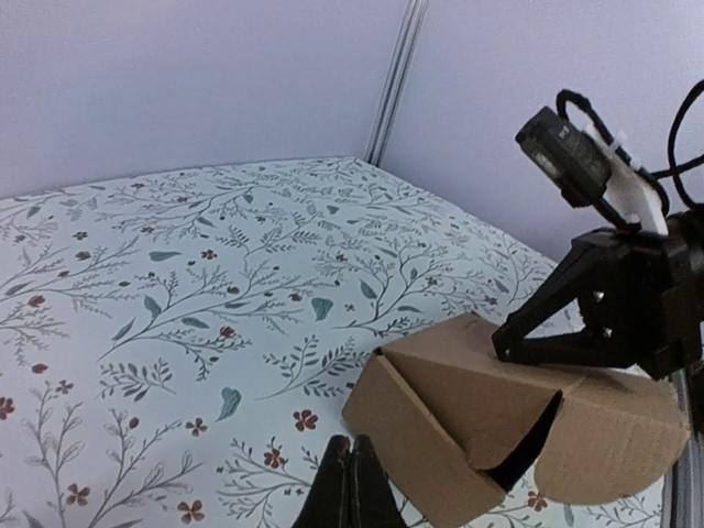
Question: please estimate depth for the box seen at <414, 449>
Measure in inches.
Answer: 7 inches

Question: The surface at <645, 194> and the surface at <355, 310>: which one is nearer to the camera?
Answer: the surface at <645, 194>

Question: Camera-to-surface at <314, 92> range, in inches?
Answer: 25 inches

